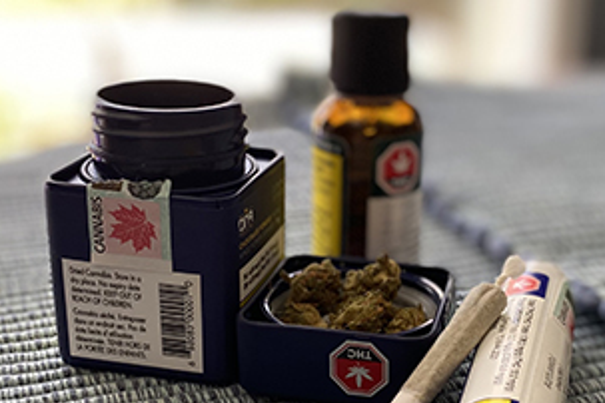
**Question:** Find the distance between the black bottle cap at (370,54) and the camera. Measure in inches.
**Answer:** about 17 in

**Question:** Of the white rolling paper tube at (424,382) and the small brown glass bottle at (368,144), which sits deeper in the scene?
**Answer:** the small brown glass bottle

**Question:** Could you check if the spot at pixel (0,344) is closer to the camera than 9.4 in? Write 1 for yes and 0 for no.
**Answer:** 0

